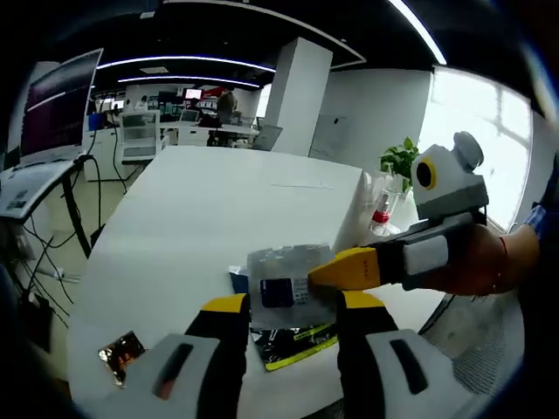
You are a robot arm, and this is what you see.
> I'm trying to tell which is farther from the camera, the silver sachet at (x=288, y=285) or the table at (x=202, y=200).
The more distant is the table.
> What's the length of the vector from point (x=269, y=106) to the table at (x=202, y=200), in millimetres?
roughly 3151 mm
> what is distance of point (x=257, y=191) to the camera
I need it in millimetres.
Around 547 mm.
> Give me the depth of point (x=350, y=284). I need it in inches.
That's 4.2 in.
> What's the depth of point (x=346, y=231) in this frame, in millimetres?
About 225 mm.
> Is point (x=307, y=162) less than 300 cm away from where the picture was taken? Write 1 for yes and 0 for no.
1
